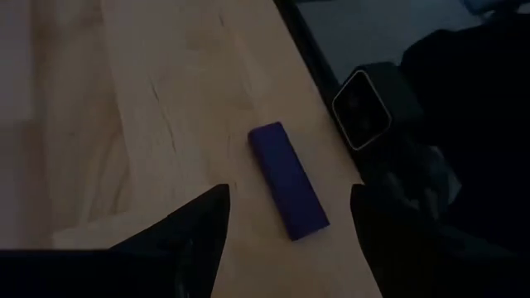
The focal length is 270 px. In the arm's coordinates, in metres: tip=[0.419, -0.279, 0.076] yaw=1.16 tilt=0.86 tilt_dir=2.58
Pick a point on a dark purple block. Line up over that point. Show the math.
Dark purple block: pixel (296, 202)
Going straight down, the gripper lands at: (266, 232)
Offset right in the picture ≈ 0.017 m
Offset up in the picture ≈ 0.015 m
Picture right, in the arm's axes = (cos(yaw), sin(yaw)) = (cos(1.16), sin(1.16)) = (0.399, 0.917)
Picture up, in the arm's axes = (-sin(yaw), cos(yaw)) = (-0.917, 0.399)
Move = offset right × picture right + offset up × picture up = 0.017 × (0.399, 0.917) + 0.015 × (-0.917, 0.399) = (-0.007, 0.022) m
Goal = tip + move = (0.419, -0.279) + (-0.007, 0.022) = (0.412, -0.257) m
Distance to move = √((-0.007)² + 0.022²) = 0.023 m
Lined up already (within 0.02 m)? 0.023 ≥ 0.02, so no
